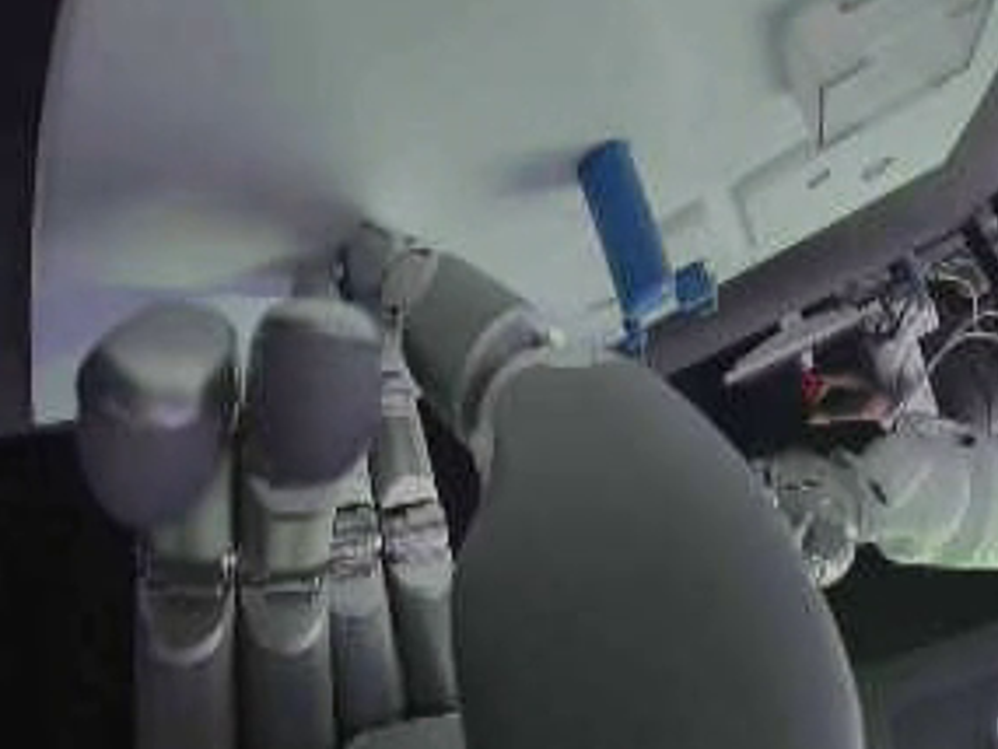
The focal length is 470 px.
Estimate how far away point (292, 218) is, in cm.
9.8
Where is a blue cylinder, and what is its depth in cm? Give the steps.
Pixel: (614, 190)
Edges: (599, 144), (654, 310)
Size in pixels = sqrt((654 - 599)**2 + (310 - 144)**2) = 175 px
Real size ~ 3.9 cm
Depth = focal length * real size / size in pixels = 470 * 3.9 / 175 = 10.5 cm
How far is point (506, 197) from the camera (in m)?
0.127
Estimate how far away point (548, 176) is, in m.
0.126
